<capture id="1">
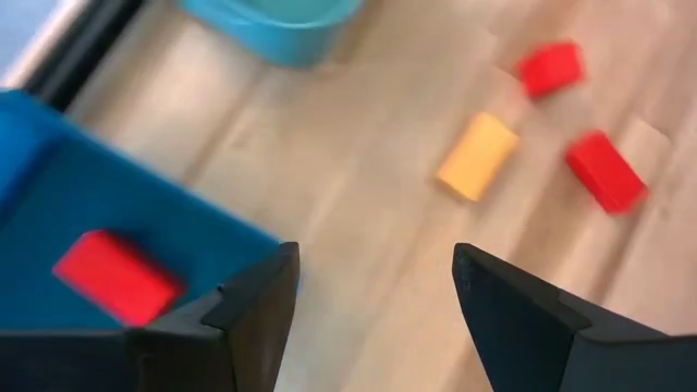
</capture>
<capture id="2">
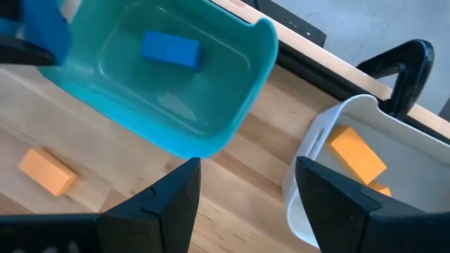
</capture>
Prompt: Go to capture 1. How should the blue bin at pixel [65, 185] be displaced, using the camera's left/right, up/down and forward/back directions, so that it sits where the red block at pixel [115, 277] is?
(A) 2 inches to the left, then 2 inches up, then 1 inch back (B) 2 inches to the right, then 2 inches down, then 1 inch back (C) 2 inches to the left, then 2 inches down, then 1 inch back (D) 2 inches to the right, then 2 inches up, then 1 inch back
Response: B

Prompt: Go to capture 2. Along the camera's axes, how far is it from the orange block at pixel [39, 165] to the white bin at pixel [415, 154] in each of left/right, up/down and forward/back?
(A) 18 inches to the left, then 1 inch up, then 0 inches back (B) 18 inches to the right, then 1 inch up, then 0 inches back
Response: B

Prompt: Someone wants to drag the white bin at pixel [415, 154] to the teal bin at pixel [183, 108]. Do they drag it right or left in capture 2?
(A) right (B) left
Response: B

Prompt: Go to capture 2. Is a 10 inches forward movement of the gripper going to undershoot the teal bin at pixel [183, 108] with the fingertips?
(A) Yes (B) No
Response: B

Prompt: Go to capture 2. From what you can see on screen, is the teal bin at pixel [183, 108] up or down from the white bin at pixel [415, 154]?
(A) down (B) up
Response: B

